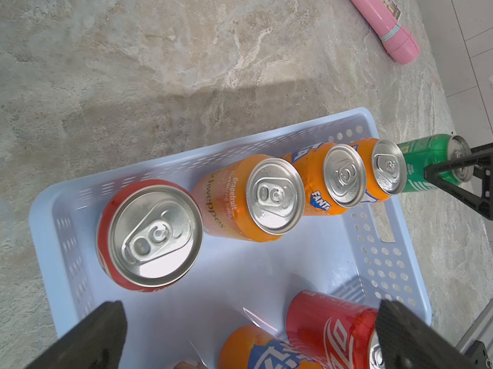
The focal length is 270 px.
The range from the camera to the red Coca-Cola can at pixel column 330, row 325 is twenty-five centimetres.
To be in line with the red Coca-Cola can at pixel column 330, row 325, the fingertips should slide seven centimetres to the right.
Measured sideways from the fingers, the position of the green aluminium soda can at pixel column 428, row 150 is twenty-one centimetres to the right.
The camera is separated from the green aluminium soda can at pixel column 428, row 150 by thirty-three centimetres.
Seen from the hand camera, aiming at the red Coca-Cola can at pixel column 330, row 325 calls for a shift down.
